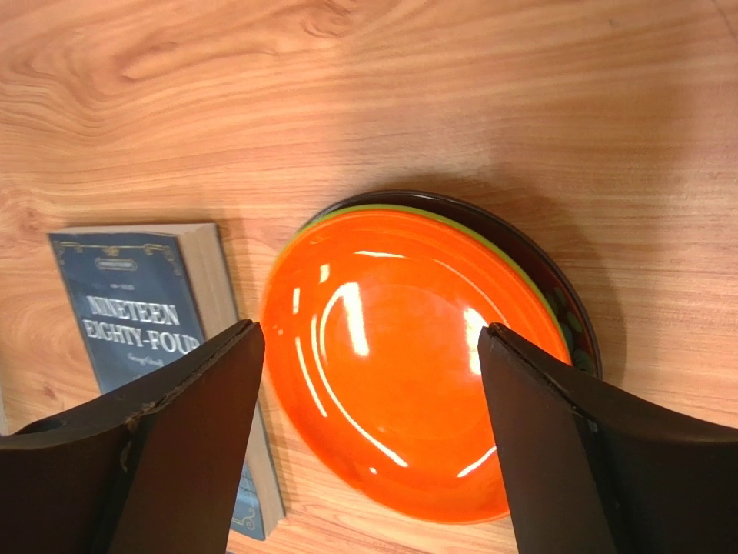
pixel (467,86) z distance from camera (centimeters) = 19.3
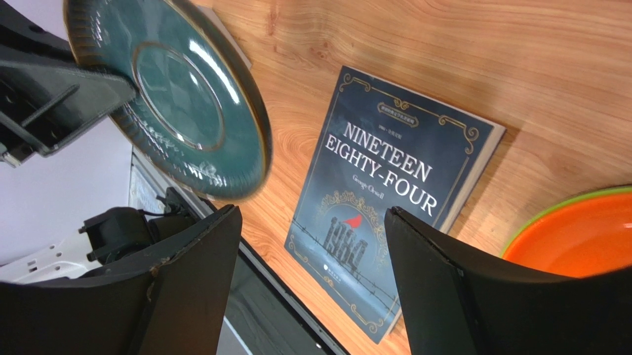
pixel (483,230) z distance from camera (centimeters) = 23.4
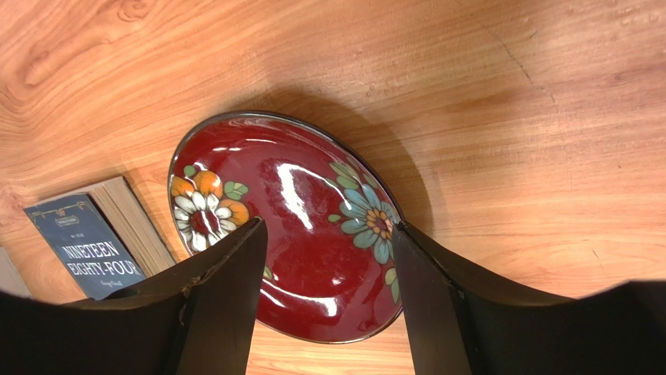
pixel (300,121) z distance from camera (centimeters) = 16.4
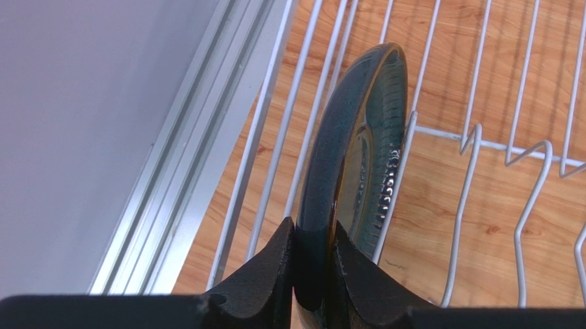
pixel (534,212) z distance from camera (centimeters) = 23.3
